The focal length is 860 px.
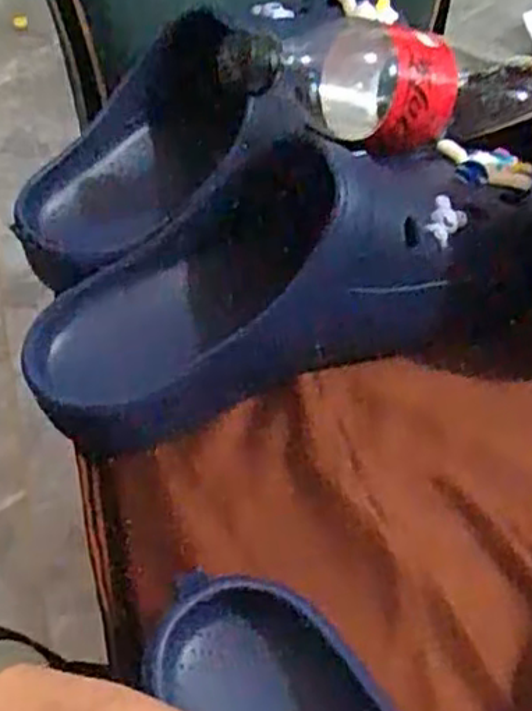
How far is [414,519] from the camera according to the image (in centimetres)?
43.7

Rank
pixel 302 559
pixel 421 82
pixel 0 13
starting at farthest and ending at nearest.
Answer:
pixel 0 13 > pixel 421 82 > pixel 302 559

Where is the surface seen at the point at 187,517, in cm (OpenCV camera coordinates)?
(-4.0, 8.2, 43.3)

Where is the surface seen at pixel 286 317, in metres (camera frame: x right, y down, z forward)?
(0.010, -0.019, 0.437)

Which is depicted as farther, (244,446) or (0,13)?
(0,13)

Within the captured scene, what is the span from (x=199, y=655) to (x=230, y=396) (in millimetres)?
141

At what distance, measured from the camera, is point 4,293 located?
1295 millimetres

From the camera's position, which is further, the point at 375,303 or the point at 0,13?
the point at 0,13

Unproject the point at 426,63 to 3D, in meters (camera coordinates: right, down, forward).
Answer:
(0.088, -0.160, 0.476)

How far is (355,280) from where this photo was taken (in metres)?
0.432

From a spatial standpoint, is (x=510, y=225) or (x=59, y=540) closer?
(x=510, y=225)

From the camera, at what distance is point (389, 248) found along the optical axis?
43.2 centimetres

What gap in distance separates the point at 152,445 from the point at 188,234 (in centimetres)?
11.5

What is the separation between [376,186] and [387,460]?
14.1cm

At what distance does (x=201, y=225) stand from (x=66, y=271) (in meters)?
0.077

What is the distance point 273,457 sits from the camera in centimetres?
44.5

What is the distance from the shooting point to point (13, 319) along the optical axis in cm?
123.9

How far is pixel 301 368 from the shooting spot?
0.454 meters

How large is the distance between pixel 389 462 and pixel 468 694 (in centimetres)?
12.3

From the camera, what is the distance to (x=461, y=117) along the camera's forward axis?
52.0 cm

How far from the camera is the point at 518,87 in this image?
0.531 metres

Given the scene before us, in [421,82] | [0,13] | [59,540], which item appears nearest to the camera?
[421,82]

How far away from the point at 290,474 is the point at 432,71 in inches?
9.25
